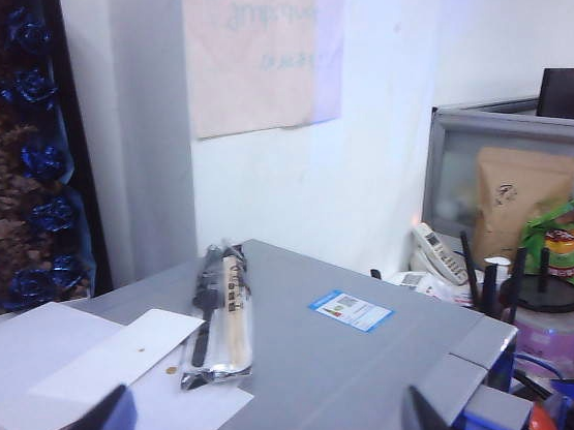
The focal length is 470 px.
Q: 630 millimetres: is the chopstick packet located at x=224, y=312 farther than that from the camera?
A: no
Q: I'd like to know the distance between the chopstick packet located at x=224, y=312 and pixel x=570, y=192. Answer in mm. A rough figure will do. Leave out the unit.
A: 766
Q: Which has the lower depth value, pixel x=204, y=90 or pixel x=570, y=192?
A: pixel x=204, y=90
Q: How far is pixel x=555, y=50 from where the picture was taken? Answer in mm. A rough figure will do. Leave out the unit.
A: 1811
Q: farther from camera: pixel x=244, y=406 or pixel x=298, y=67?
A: pixel x=298, y=67
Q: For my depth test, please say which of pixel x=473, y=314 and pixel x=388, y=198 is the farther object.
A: pixel x=388, y=198
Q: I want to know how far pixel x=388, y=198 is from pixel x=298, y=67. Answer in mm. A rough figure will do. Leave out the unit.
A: 371
